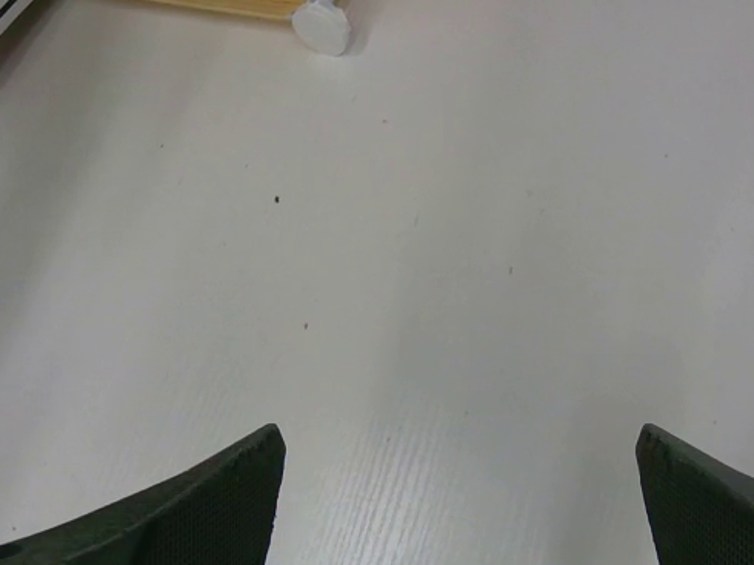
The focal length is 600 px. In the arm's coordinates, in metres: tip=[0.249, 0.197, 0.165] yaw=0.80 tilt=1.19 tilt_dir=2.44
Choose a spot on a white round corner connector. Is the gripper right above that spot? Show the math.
White round corner connector: at (322, 26)
Where the gripper would land: (520, 494)
Offset right in the picture ≈ -0.110 m
Offset up in the picture ≈ 0.286 m
Picture right, in the arm's axes = (cos(yaw), sin(yaw)) = (cos(0.80), sin(0.80)) = (0.697, 0.717)
Picture up, in the arm's axes = (-sin(yaw), cos(yaw)) = (-0.717, 0.697)
Move = offset right * picture right + offset up * picture up = -0.110 * (0.697, 0.717) + 0.286 * (-0.717, 0.697) = (-0.282, 0.120) m
Target = tip + move = (0.249, 0.197) + (-0.282, 0.120) = (-0.033, 0.317) m
Length of the move = sqrt((-0.282)^2 + 0.120^2) = 0.306 m
Lined up (within 0.02 m)? 0.306 >= 0.02, so no
